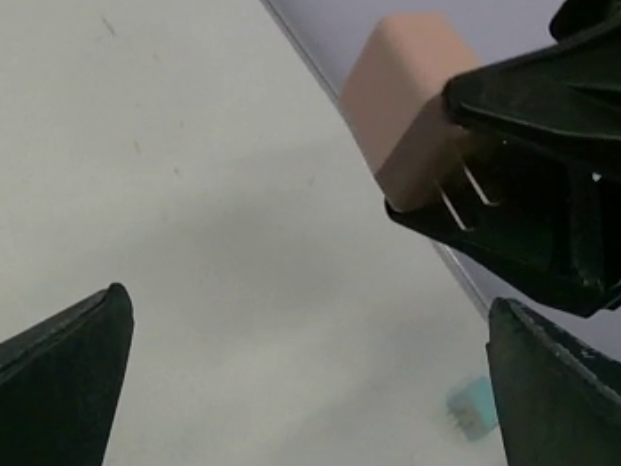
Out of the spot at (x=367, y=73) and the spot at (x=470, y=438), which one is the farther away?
The spot at (x=470, y=438)
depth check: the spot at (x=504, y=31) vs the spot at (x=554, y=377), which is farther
The spot at (x=504, y=31)
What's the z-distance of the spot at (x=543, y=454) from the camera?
~0.108 m
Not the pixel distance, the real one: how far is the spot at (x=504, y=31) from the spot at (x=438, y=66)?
~0.589 m
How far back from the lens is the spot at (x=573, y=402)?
~0.095 m
